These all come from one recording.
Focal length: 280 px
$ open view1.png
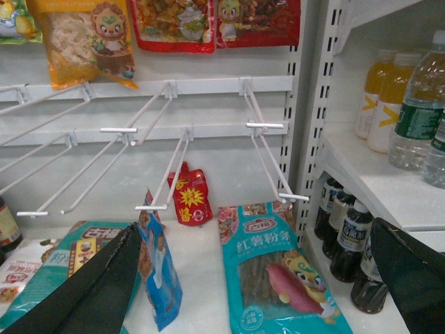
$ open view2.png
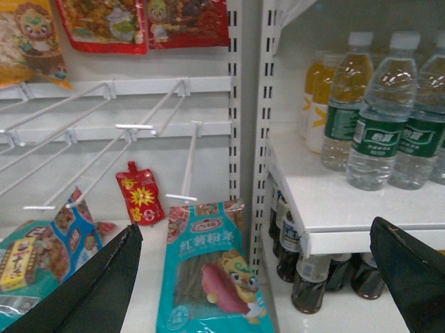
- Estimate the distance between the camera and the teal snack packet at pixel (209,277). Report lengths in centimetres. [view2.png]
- Approx. 52.3 centimeters
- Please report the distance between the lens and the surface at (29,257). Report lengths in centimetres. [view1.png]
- Approx. 61.9 centimeters
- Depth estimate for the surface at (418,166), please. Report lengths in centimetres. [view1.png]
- Approx. 46.9 centimeters
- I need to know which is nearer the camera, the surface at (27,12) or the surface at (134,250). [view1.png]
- The surface at (134,250)
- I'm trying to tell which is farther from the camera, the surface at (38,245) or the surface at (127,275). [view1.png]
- The surface at (38,245)
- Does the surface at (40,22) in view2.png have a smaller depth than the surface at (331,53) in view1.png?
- Yes
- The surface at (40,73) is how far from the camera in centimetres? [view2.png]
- Approx. 49.9 centimeters
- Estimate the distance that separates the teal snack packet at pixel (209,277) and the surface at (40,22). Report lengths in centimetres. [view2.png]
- Approx. 53.2 centimeters
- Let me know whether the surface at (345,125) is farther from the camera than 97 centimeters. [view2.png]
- No
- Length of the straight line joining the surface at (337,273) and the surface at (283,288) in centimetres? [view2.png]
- Approx. 12.0 centimeters
